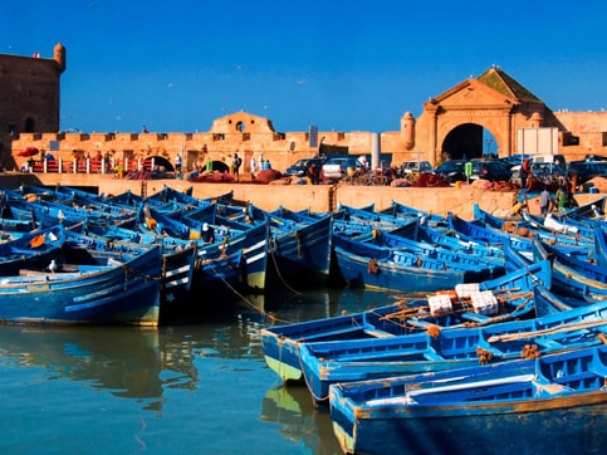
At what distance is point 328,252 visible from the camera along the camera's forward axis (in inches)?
711

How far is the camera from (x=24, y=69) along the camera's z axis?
48.2 m

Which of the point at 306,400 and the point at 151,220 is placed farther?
the point at 151,220

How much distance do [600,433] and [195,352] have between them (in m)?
6.30

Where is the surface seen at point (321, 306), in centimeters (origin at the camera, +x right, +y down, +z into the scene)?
(30, 133, 1682)

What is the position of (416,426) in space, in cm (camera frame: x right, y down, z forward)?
(93, 163, 811)

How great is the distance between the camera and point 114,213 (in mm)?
26104

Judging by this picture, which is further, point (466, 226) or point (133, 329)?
point (466, 226)

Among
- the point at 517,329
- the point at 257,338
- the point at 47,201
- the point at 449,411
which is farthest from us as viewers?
the point at 47,201

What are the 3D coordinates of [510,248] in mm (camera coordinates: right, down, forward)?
(3488, 349, 16646)

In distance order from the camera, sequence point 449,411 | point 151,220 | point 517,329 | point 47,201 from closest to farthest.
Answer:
point 449,411 → point 517,329 → point 151,220 → point 47,201

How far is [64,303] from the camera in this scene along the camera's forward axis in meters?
13.9

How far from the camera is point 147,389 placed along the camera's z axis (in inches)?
448

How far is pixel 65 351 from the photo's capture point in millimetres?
13026

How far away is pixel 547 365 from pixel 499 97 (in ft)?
94.2

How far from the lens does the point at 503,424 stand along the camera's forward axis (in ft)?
26.3

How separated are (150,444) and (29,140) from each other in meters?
37.9

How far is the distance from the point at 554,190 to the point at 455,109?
12.3 metres

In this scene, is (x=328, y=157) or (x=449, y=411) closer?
(x=449, y=411)

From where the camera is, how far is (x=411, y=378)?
8.89 metres

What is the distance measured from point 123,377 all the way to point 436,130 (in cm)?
2754

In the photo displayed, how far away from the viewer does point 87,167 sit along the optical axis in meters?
39.2

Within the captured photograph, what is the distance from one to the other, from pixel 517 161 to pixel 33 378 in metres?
24.1
